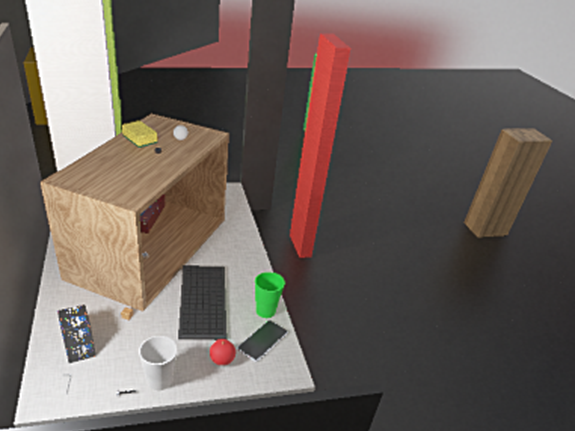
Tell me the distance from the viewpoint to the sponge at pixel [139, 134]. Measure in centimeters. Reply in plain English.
The sponge at pixel [139, 134] sits 145 cm from the camera.
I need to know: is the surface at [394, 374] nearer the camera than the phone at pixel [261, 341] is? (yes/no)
No
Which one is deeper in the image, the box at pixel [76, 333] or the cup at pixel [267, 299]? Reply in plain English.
From the camera's viewpoint, the farther of the cup at pixel [267, 299] and the box at pixel [76, 333] is the cup.
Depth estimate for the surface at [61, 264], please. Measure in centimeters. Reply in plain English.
The distance between the lens and the surface at [61, 264] is 139 cm.
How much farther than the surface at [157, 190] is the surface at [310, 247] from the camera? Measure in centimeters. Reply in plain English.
Along the optical axis, the surface at [310, 247] is offset behind the surface at [157, 190] by 160 cm.
